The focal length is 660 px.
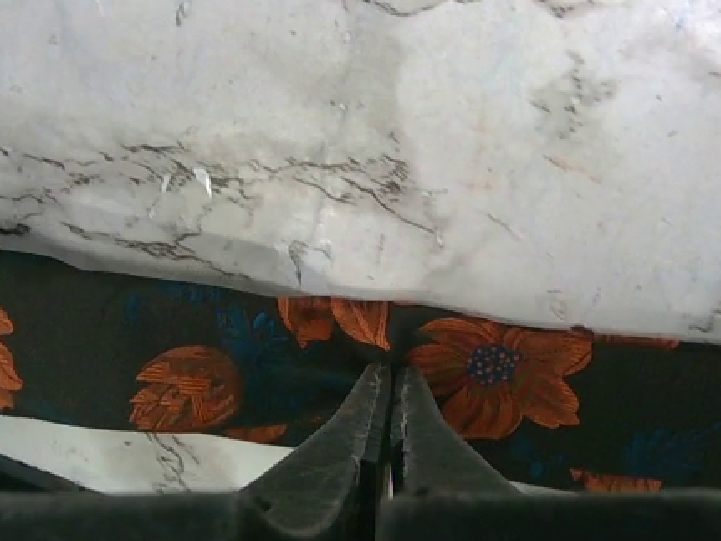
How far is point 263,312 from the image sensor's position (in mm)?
157

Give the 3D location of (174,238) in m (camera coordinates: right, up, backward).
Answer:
(-0.044, 0.007, -0.161)

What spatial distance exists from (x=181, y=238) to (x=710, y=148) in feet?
0.390

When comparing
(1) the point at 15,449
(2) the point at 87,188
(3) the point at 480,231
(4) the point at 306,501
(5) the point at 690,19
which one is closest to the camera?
(4) the point at 306,501

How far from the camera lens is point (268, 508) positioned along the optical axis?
0.243 ft

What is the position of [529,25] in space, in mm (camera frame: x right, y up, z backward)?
(33, 48, -128)

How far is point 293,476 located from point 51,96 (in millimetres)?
116

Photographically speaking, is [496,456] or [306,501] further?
[496,456]

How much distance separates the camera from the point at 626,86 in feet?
0.415

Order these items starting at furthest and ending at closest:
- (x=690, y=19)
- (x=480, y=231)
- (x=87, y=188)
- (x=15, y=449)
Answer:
(x=15, y=449)
(x=87, y=188)
(x=480, y=231)
(x=690, y=19)

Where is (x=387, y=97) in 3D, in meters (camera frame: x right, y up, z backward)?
(0.006, 0.036, -0.139)

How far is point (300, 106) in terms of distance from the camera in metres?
0.144

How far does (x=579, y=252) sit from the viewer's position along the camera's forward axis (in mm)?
138

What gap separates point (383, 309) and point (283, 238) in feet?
0.093

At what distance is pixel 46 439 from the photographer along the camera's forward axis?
0.191 metres

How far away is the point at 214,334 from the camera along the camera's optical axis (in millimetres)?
160

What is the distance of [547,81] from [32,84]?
116 millimetres

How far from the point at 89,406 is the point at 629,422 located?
0.133 metres

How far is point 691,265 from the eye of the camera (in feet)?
0.436

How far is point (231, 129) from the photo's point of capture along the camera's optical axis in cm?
15.0

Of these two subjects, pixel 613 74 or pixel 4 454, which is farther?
pixel 4 454

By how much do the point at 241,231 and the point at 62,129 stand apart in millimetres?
48

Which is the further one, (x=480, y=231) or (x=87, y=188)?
(x=87, y=188)
